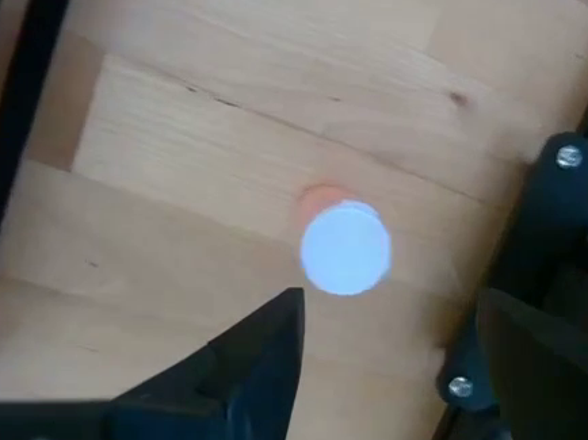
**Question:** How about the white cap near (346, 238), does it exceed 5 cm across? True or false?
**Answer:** False

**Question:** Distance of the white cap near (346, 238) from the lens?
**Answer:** About 13 cm from the camera.

